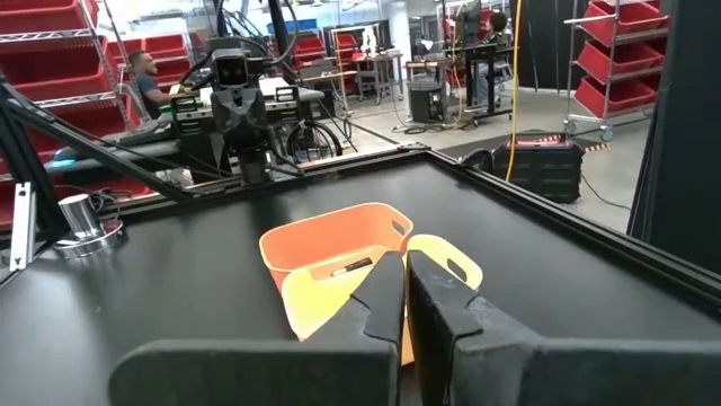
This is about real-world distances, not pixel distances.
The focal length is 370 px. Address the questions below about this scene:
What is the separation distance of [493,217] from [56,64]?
1.877 m

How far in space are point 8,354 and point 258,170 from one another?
44.1 cm

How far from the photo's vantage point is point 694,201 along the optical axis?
3.487ft

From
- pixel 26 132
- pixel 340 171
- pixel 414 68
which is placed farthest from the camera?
pixel 414 68

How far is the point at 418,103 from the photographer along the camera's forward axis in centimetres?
420.3

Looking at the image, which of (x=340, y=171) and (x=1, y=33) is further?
(x=1, y=33)

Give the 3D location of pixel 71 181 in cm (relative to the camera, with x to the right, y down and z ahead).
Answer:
(-63.0, -5.0, 78.0)

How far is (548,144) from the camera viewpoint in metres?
2.195

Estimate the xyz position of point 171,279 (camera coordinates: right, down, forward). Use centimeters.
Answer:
(-23.8, 9.3, 45.1)

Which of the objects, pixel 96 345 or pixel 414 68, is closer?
pixel 96 345

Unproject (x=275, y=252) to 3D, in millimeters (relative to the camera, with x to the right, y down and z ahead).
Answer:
(-98, 53, 406)

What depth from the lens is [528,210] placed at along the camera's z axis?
0.500 metres

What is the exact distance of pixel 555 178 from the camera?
223.9cm

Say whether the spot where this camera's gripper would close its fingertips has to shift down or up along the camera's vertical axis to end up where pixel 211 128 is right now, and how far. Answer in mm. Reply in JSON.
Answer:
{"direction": "up", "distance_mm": 133}

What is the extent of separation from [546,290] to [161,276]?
0.443m

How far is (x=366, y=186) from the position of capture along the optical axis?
0.676m

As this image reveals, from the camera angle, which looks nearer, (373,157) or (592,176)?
(373,157)

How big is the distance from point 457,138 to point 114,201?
327.7cm

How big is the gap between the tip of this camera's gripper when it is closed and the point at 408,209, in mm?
451

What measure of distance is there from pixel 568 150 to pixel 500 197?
1.949 meters

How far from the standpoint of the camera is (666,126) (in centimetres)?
105.2

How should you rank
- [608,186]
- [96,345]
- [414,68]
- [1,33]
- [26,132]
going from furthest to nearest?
[414,68]
[608,186]
[1,33]
[26,132]
[96,345]

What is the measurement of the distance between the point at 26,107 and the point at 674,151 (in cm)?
150.6

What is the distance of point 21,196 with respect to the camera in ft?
1.750

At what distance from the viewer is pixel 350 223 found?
43.9cm

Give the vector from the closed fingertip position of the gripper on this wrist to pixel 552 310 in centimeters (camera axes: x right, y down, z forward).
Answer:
(15.4, 7.4, 20.7)

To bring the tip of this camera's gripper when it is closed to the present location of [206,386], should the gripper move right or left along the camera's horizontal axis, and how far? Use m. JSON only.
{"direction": "left", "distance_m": 0.026}
